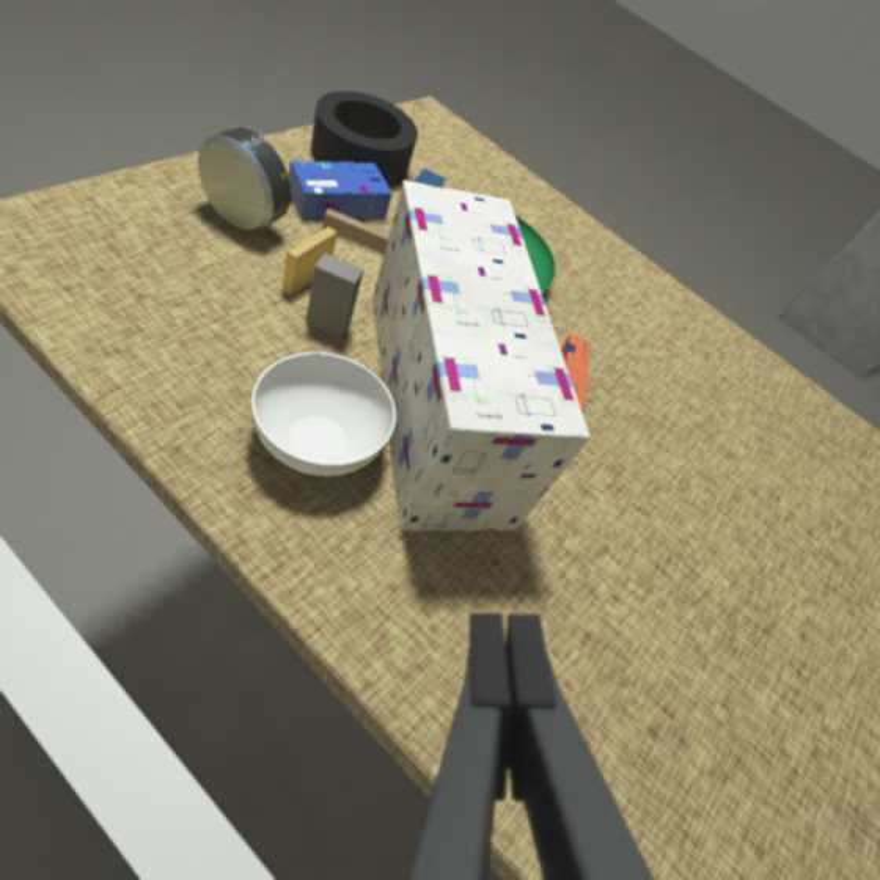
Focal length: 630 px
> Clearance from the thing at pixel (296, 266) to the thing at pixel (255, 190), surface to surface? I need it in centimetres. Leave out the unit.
5
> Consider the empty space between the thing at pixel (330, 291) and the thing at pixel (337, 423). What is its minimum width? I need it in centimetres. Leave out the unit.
6
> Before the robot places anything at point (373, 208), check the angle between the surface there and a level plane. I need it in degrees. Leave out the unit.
90
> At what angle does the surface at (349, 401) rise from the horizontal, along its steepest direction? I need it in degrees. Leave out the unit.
42
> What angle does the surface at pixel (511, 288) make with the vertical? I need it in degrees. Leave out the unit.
90
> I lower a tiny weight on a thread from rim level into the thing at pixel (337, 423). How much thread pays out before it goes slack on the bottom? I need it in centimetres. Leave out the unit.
4
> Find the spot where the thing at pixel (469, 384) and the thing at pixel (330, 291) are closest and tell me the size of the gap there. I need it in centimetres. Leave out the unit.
2
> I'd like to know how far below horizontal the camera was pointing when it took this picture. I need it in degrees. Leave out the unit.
50
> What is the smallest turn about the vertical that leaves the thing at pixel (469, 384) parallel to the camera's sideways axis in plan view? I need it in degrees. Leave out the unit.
81
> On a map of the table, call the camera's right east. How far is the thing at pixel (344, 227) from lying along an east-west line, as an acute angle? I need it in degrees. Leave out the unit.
15
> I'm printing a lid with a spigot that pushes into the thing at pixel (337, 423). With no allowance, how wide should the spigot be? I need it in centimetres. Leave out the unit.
10
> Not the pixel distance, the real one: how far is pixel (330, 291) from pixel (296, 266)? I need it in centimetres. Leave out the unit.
5
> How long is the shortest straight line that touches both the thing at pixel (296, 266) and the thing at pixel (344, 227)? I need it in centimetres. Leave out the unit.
5
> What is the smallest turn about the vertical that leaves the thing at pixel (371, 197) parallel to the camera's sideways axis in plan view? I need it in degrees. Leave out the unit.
24
